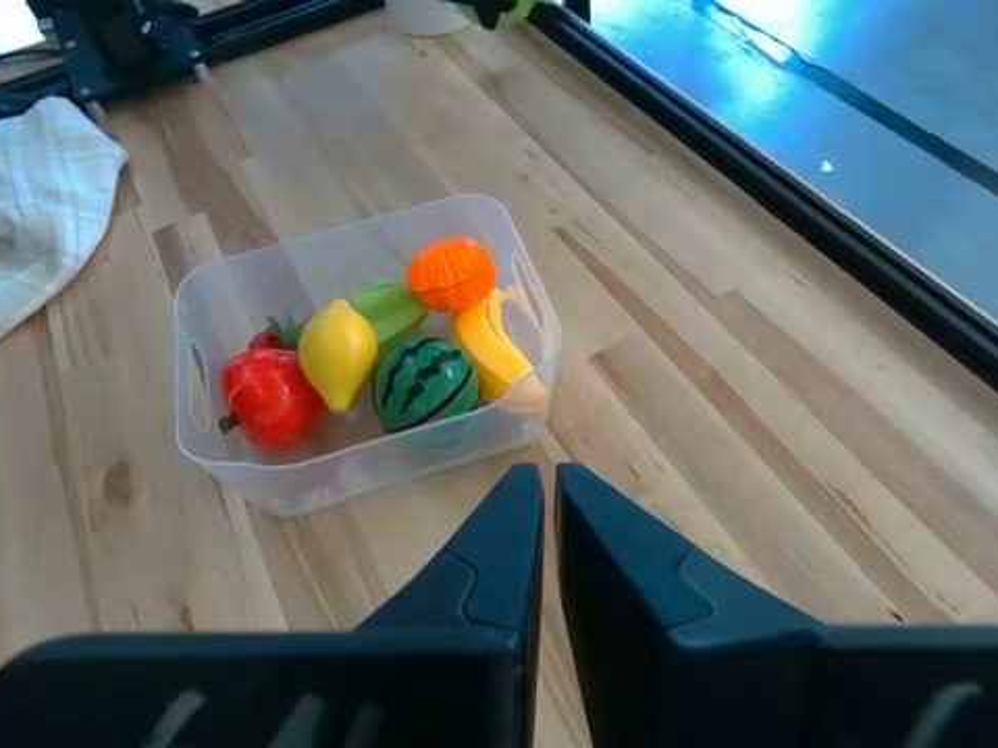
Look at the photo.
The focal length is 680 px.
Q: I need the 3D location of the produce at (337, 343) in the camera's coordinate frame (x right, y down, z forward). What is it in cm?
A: (-8.5, -1.8, 37.2)
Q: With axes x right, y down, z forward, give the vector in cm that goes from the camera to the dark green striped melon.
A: (-3.6, 0.6, 36.5)
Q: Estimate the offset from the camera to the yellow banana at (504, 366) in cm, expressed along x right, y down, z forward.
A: (0.7, -0.5, 38.6)
